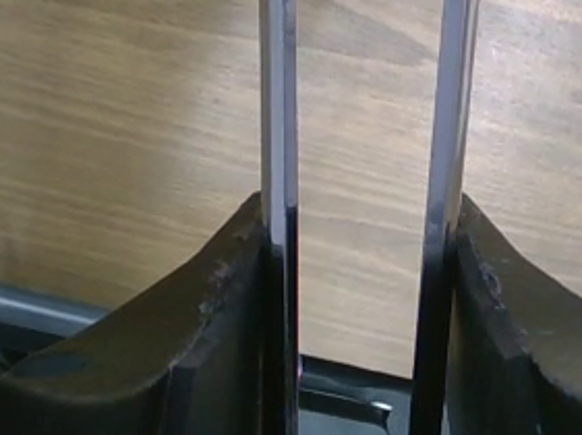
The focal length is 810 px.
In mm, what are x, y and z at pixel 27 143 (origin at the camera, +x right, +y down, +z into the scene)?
(-84, -24, 267)

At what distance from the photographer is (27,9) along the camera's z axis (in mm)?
242

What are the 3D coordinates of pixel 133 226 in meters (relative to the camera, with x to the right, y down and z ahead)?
(-0.053, 0.002, 0.286)

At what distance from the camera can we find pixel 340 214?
287 millimetres

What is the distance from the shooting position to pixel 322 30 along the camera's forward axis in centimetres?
24.8

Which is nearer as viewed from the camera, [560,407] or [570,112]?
[560,407]

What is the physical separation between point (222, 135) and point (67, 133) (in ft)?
0.161

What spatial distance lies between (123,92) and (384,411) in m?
0.169

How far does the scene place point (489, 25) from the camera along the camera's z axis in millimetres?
249

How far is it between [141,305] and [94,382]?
0.088 feet

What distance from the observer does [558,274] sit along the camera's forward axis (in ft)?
1.006

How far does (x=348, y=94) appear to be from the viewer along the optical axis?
26.1cm

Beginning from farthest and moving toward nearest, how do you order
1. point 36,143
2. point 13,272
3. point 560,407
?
1. point 13,272
2. point 36,143
3. point 560,407

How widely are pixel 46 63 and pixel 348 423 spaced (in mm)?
184

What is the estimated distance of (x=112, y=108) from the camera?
0.261 metres

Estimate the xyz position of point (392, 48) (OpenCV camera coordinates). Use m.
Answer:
(0.032, -0.054, 0.252)

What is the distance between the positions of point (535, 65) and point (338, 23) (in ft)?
0.221

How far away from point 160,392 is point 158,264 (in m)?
0.230

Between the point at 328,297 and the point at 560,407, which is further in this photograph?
the point at 328,297

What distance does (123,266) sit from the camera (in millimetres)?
295

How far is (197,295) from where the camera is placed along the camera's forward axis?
0.098 metres

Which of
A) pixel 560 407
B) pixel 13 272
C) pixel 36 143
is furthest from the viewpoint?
pixel 13 272
